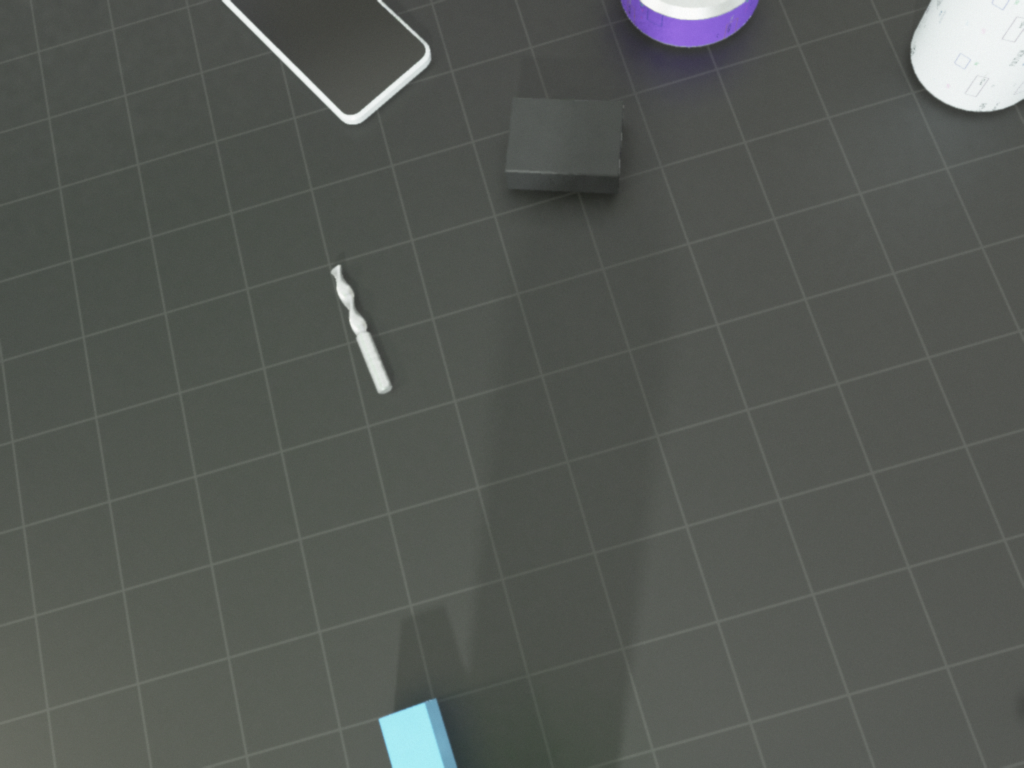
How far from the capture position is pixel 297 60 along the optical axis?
58.2 centimetres

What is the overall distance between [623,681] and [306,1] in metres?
0.448

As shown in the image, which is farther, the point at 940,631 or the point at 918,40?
the point at 918,40

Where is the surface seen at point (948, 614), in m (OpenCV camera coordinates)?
(0.220, 0.116, 0.475)

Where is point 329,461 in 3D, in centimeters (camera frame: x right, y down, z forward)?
(-10.2, 4.3, 52.4)

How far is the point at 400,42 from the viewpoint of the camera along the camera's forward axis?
57.8cm

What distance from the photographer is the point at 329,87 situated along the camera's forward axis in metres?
0.575

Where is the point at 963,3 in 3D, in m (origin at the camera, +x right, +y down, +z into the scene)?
(0.229, -0.193, 0.478)

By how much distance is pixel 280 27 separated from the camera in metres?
0.589

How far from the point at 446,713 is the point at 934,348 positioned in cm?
32.4

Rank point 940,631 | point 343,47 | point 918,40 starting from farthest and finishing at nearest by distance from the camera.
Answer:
point 343,47
point 918,40
point 940,631

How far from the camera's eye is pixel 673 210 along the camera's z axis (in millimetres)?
543

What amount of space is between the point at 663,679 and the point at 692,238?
24.2 cm

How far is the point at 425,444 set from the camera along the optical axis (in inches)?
20.54

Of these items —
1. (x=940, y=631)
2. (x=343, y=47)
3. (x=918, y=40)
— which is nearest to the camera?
(x=940, y=631)

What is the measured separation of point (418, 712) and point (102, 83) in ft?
1.431

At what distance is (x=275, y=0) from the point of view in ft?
1.950

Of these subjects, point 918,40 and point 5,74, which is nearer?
point 918,40

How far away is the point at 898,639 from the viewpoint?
474 millimetres

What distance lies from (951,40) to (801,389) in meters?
0.201

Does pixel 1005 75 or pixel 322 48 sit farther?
pixel 322 48

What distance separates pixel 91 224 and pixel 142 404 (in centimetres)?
12.2

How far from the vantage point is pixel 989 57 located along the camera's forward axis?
0.492 m
